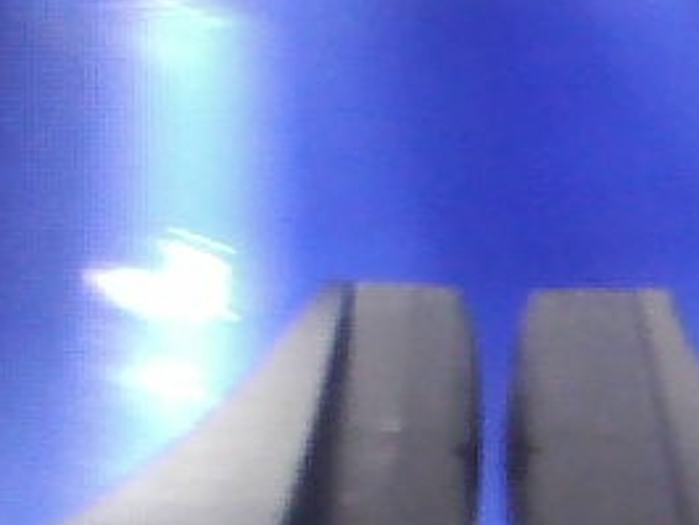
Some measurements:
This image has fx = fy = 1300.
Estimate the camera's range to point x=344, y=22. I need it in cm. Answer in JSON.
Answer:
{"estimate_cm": 55.3}
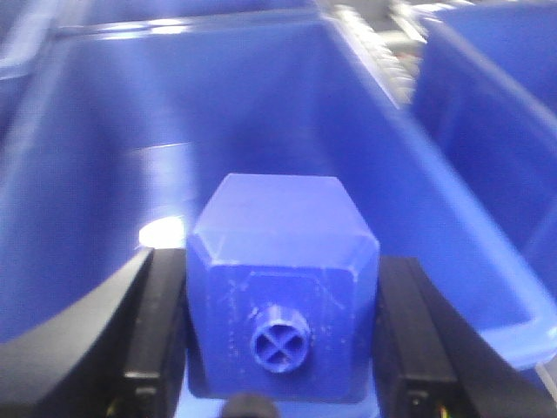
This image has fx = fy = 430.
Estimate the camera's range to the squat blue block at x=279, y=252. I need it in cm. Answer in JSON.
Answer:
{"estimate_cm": 9.0}
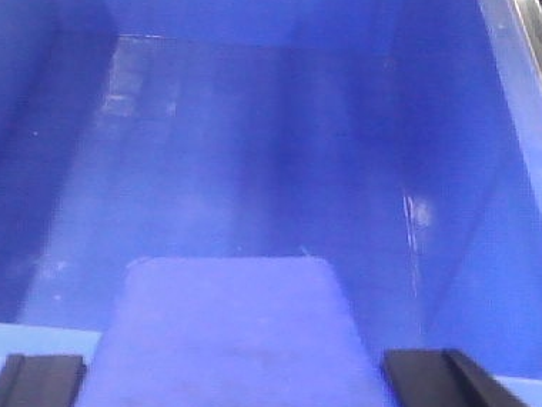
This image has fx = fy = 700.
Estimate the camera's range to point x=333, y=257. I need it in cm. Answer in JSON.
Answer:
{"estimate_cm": 48.8}
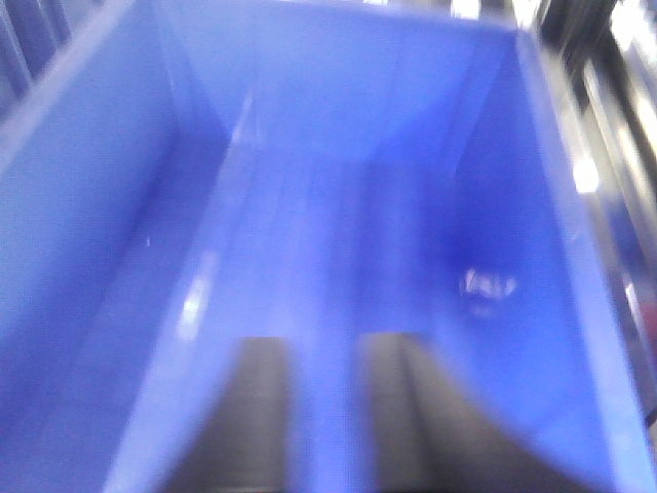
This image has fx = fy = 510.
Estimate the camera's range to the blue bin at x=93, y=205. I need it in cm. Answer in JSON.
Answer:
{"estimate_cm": 39.8}
